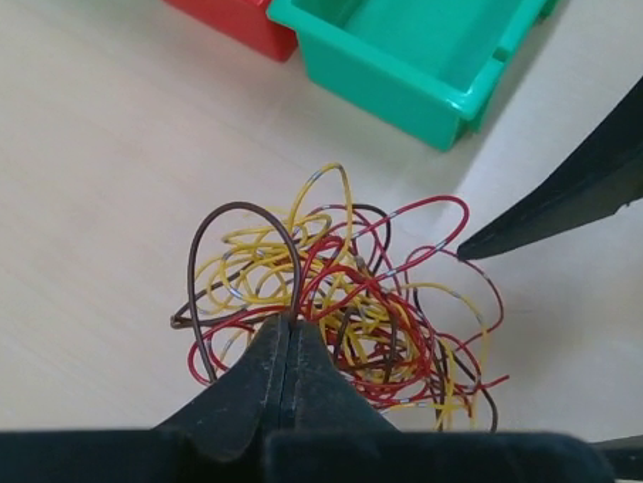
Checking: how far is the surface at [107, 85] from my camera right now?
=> 0.378 meters
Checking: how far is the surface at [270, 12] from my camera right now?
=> 0.290 meters
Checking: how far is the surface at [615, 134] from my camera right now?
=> 0.159 meters
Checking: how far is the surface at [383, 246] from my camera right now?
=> 0.329 meters
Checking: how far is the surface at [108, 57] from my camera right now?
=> 0.383 meters
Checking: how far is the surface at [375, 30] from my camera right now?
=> 0.363 meters
